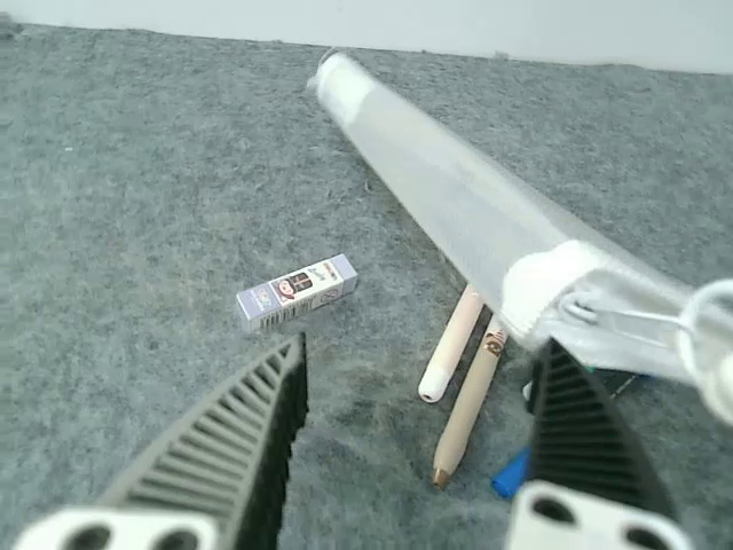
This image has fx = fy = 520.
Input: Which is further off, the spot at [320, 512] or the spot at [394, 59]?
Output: spot at [394, 59]
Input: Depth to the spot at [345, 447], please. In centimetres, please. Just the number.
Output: 21
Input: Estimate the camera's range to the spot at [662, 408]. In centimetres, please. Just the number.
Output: 23
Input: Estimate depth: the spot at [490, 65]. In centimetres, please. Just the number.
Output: 39
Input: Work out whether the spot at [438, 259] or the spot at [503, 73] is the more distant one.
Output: spot at [503, 73]
